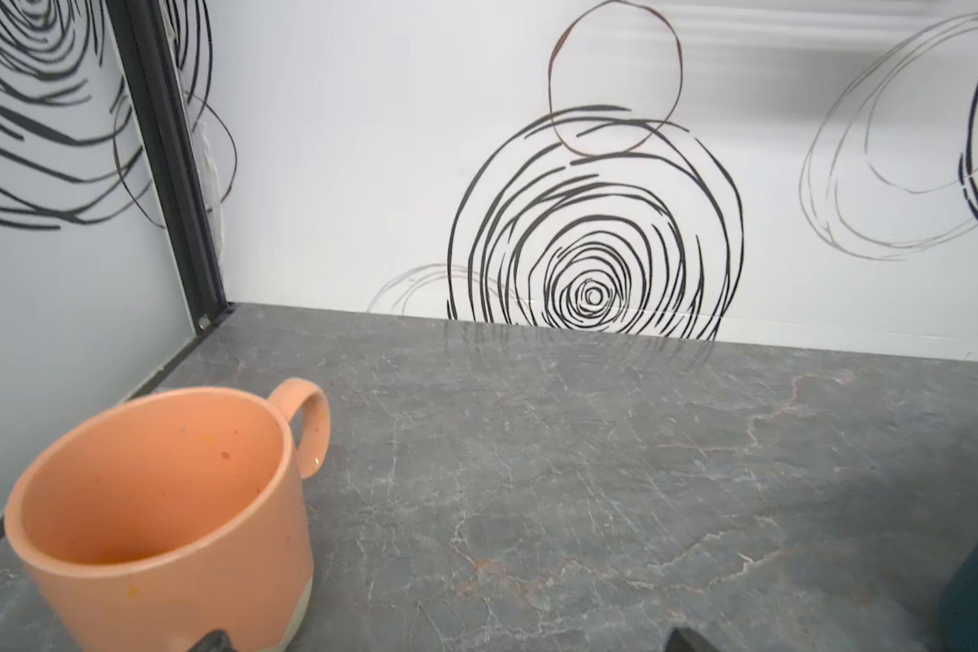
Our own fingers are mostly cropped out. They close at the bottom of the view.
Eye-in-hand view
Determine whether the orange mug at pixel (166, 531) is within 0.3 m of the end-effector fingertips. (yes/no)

yes

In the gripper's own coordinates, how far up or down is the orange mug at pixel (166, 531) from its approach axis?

down by 0.064 m

